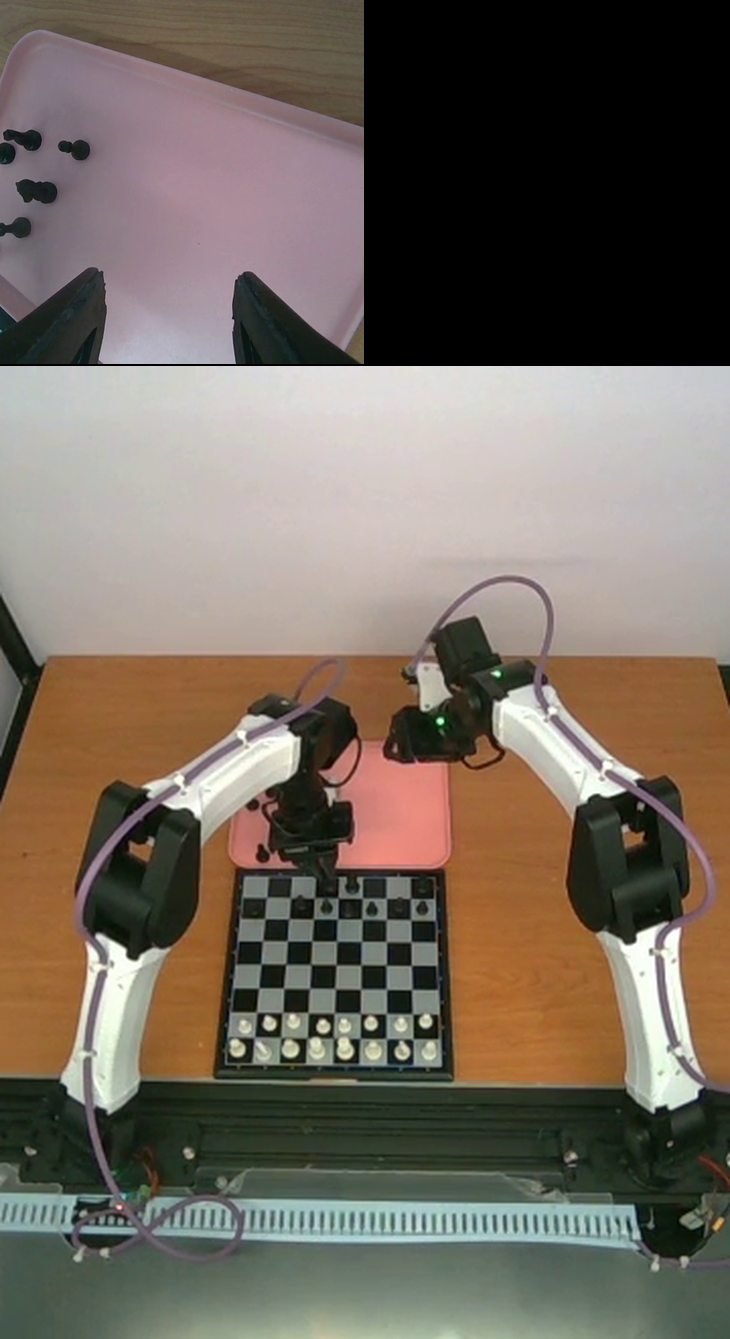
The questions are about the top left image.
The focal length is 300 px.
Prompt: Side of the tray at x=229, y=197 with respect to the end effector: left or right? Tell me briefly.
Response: Hmm, right.

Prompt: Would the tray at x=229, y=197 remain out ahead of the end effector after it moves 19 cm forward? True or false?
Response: false

